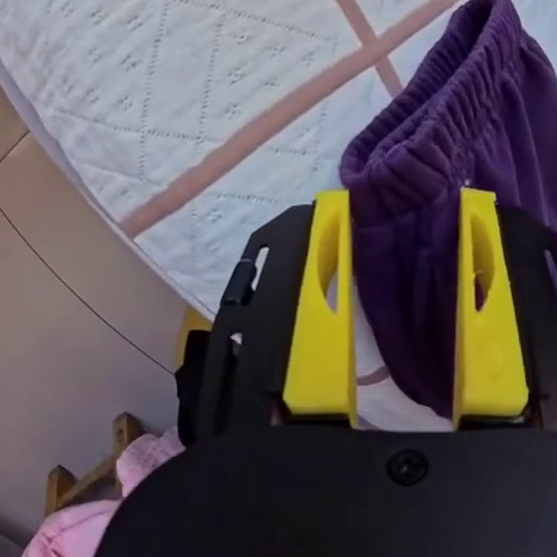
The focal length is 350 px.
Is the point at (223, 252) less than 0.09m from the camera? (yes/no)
No
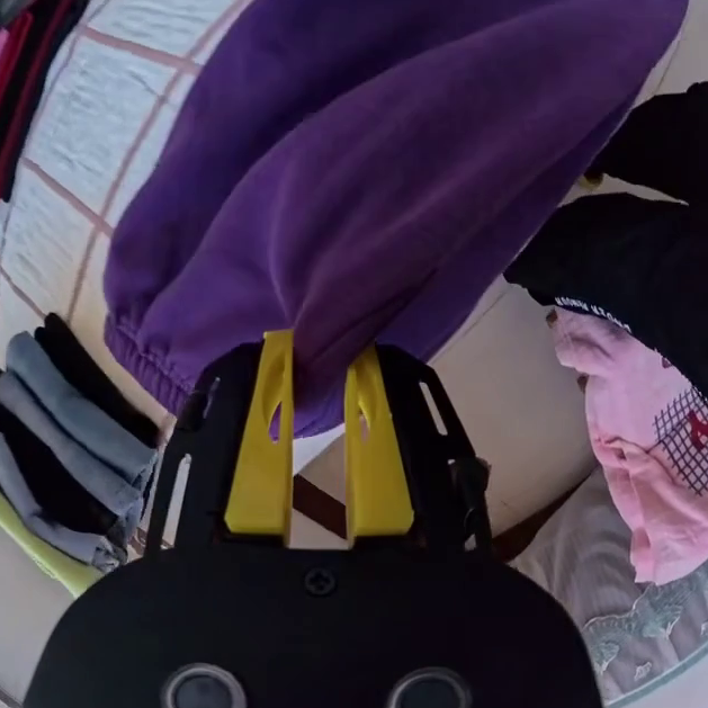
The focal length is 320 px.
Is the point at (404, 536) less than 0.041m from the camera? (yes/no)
No
